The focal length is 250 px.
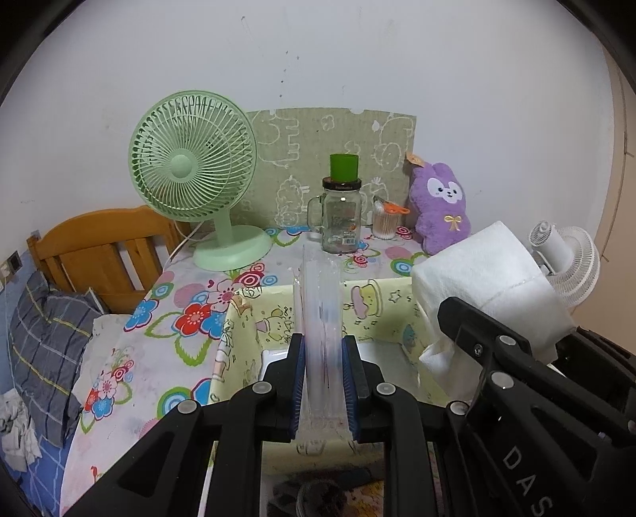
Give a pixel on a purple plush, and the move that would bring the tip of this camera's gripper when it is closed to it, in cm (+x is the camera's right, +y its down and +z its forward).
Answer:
(441, 207), offset (24.8, -17.9, 31.2)

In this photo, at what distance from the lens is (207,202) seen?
327mm

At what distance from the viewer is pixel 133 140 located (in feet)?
0.795

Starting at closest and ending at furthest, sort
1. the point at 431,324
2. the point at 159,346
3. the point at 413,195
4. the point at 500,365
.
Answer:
1. the point at 500,365
2. the point at 431,324
3. the point at 159,346
4. the point at 413,195

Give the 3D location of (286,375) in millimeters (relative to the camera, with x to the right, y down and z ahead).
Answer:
(-13, 36, 85)

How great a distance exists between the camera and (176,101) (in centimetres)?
22.6

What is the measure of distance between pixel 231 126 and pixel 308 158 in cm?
24.8

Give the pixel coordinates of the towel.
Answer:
(485,278)

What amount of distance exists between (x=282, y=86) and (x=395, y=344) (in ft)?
1.710

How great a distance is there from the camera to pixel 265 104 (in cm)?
41.3

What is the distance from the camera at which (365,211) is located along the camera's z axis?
1.861 ft

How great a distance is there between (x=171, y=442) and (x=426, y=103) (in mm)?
638

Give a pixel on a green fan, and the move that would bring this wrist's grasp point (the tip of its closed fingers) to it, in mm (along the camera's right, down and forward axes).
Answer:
(195,167), offset (-172, -187, 150)

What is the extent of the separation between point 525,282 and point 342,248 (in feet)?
1.262

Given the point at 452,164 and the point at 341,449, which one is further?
the point at 452,164

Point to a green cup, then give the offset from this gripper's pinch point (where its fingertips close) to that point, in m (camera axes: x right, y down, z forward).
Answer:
(344,167), offset (0.041, -0.223, 0.257)

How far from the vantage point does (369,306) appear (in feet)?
0.804

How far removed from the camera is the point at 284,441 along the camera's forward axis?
6.3cm

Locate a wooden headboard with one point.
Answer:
[99, 247]

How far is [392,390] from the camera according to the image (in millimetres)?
72

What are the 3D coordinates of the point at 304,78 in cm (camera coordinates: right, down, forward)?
(-3.3, -41.5, 38.3)

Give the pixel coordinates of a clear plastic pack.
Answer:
(321, 318)

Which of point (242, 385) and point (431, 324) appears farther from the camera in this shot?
point (242, 385)
